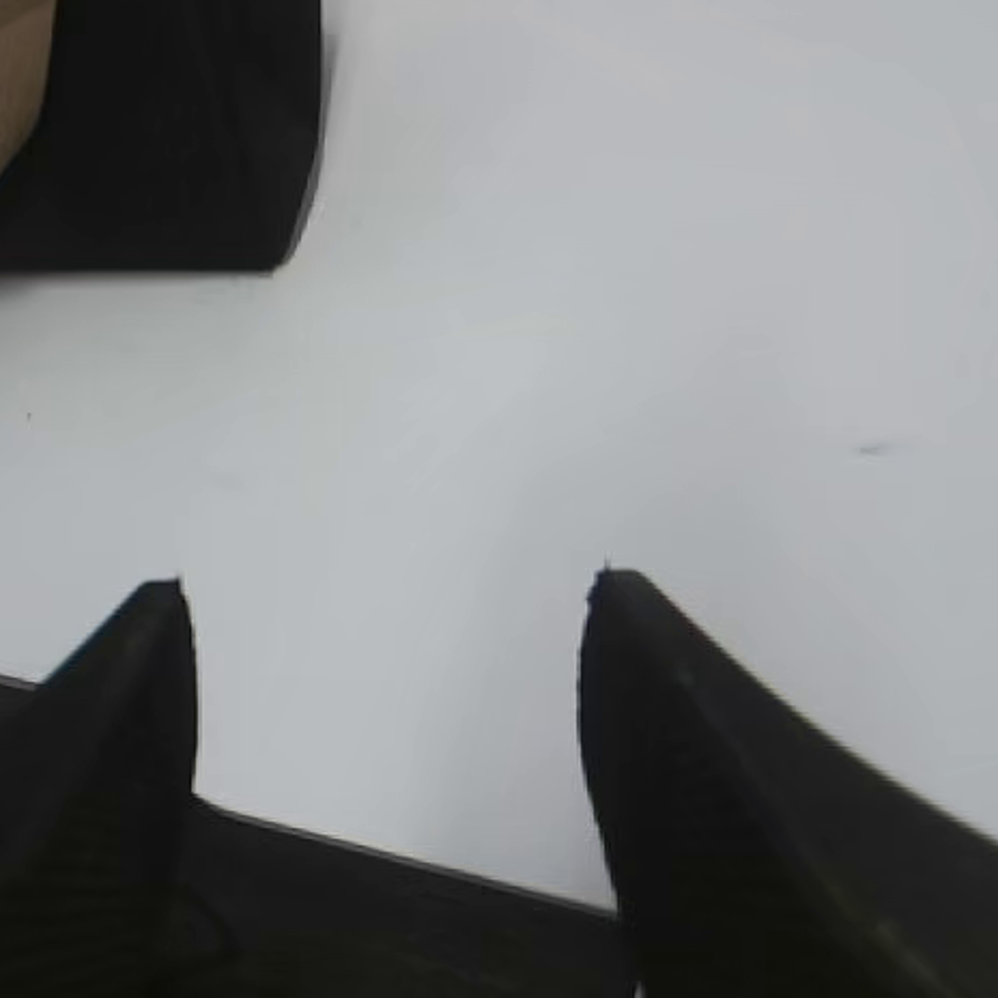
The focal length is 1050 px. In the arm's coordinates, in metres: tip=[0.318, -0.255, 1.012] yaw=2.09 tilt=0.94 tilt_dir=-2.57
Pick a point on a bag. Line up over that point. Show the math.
Bag: pixel (72, 119)
Where the gripper would land: (432, 898)
Offset right in the picture ≈ -0.123 m
Offset up in the picture ≈ 0.263 m
Picture right, in the arm's axes = (cos(yaw), sin(yaw)) = (cos(2.09), sin(2.09)) = (-0.496, 0.868)
Picture up, in the arm's axes = (-sin(yaw), cos(yaw)) = (-0.868, -0.496)
Move = offset right × picture right + offset up × picture up = -0.123 × (-0.496, 0.868) + 0.263 × (-0.868, -0.496) = (-0.167, -0.237) m
New position = tip + move = (0.318, -0.255) + (-0.167, -0.237) = (0.151, -0.492) m
Distance to move = √((-0.167)² + (-0.237)²) = 0.290 m
Already lined up (within 0.02 m)? 0.290 ≥ 0.02, so no
